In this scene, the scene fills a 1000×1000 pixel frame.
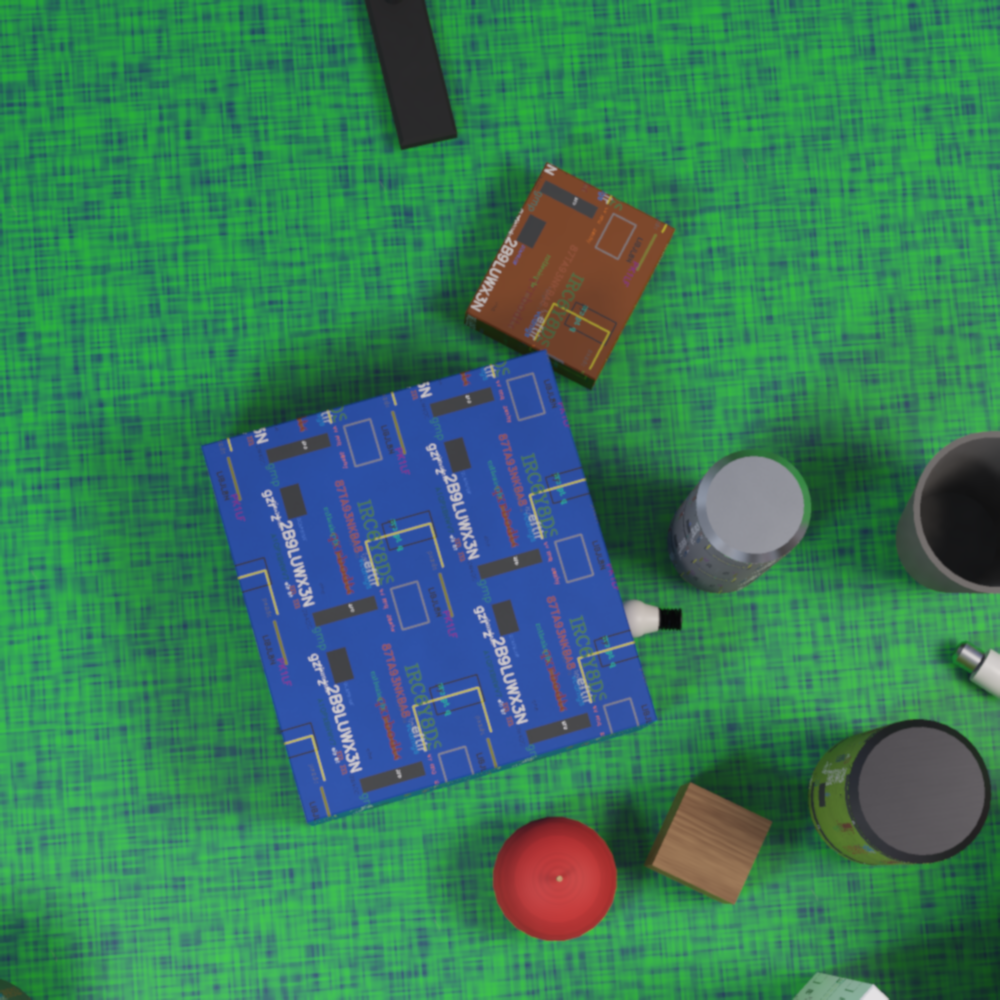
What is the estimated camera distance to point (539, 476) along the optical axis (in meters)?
1.223

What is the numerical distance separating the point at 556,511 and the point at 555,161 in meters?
0.213

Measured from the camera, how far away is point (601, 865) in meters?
1.235

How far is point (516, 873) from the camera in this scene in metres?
1.230

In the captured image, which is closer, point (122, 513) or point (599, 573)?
point (599, 573)

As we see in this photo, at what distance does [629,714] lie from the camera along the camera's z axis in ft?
3.964

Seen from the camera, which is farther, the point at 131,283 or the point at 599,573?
the point at 131,283

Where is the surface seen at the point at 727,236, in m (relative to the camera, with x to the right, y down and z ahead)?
(0.118, -0.136, 1.332)

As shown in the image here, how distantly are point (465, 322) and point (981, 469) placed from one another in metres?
0.270

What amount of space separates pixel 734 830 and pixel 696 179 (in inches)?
13.35

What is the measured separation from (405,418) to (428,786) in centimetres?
17.5

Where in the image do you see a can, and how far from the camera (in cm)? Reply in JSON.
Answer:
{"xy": [900, 794], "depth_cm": 117.1}

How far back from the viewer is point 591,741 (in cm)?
123.8

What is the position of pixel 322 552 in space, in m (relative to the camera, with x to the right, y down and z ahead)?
(-0.084, 0.025, 1.213)

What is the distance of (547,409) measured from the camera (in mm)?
1228

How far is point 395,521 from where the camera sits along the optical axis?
3.993 feet

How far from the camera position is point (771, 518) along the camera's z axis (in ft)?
3.856
